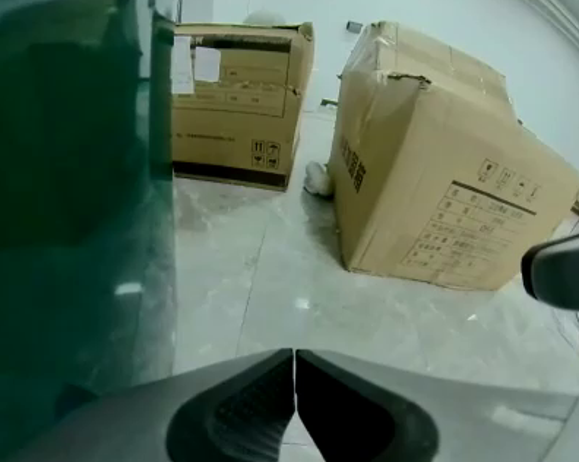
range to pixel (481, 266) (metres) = 0.48
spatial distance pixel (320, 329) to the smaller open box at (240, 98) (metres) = 0.67
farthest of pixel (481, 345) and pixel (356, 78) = pixel (356, 78)
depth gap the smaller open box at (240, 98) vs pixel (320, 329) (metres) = 0.19
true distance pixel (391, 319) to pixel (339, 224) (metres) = 0.31
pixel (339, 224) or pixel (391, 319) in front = pixel (391, 319)
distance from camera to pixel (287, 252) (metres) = 0.58
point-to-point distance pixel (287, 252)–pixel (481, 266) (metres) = 0.53
